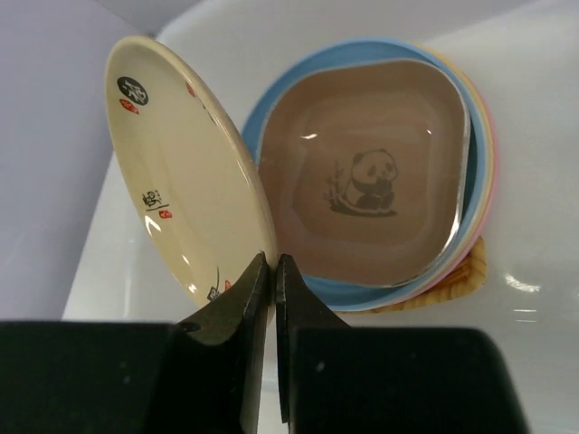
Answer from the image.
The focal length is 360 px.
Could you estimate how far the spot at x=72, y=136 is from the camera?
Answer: 59.2 cm
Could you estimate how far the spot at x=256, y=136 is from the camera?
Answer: 30.6 cm
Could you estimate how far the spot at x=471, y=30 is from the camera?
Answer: 28.9 cm
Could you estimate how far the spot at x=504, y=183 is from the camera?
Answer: 25.8 cm
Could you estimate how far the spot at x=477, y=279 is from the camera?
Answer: 21.9 cm
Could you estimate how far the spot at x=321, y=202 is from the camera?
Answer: 26.5 cm
